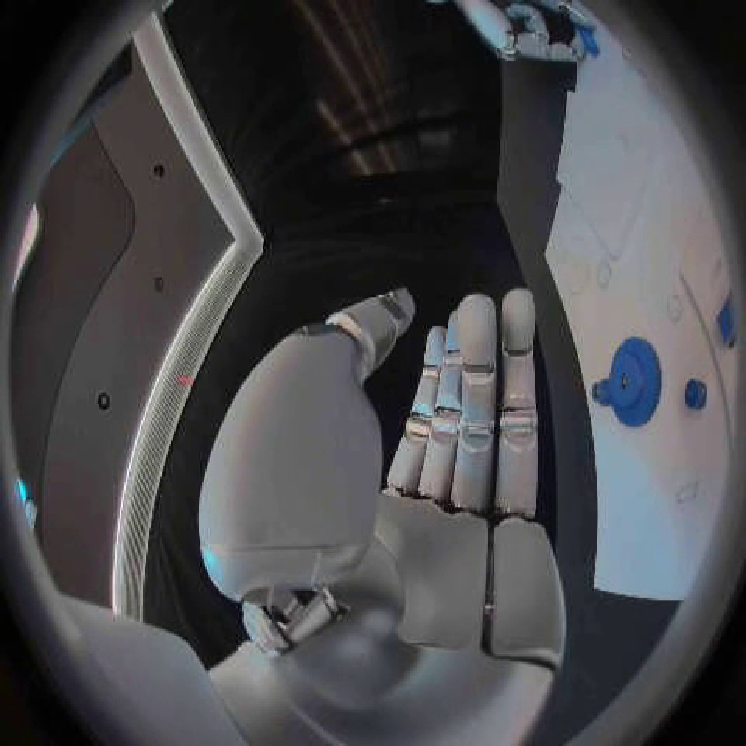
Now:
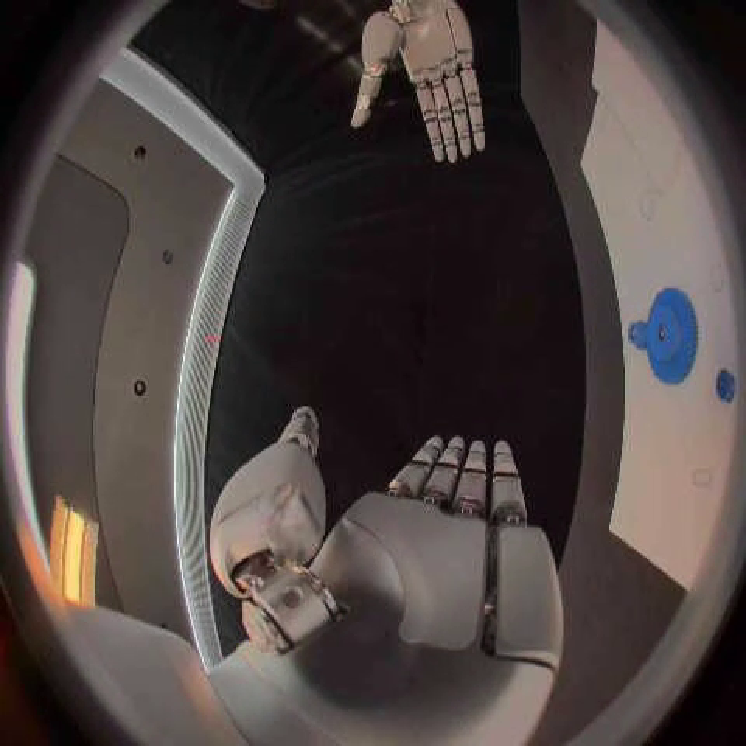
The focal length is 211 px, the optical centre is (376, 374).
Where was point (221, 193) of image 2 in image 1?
[222, 243]
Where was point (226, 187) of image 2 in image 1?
[227, 239]
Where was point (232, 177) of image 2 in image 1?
[234, 233]
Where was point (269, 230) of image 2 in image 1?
[258, 294]
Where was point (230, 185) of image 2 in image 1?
[231, 239]
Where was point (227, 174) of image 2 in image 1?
[231, 228]
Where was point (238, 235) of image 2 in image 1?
[229, 287]
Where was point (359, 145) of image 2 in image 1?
[352, 233]
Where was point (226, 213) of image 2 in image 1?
[222, 262]
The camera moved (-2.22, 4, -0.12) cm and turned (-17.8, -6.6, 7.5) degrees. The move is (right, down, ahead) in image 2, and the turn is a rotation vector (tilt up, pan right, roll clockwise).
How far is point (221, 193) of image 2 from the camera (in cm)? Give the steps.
In image 1: (222, 243)
Lens distortion: too large to triangulate
Depth ≈ 104.3 cm
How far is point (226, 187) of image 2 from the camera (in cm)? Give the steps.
In image 1: (227, 239)
Lens distortion: too large to triangulate
Depth ≈ 105.4 cm
